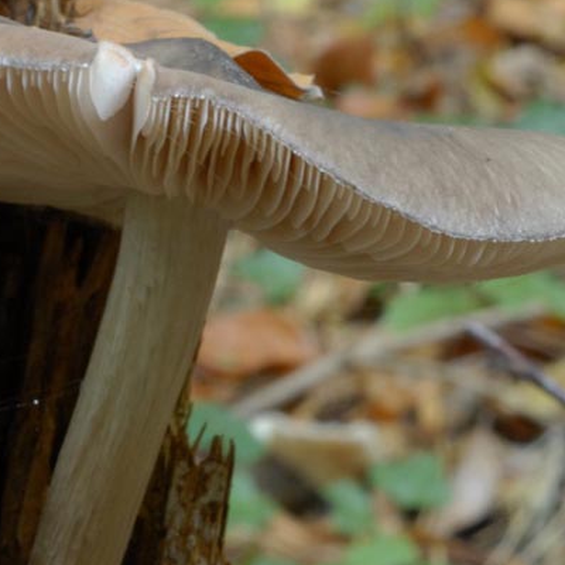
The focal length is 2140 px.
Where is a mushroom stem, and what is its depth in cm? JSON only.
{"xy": [113, 452], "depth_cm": 25.7}
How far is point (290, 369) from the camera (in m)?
0.59
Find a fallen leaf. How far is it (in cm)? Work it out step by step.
Pixel: (173, 24)
Endpoints: (75, 2), (308, 84)
Apparent size = sqrt((308 - 75)**2 + (84 - 2)**2) = 247 px
Physical size ~ 3.1 cm
Distance = focal length * physical size / apparent size = 2140 * 3.1 / 247 = 26.9 cm
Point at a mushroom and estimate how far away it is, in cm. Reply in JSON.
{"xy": [173, 226], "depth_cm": 24.9}
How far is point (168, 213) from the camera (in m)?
0.25
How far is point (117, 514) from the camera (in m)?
0.26
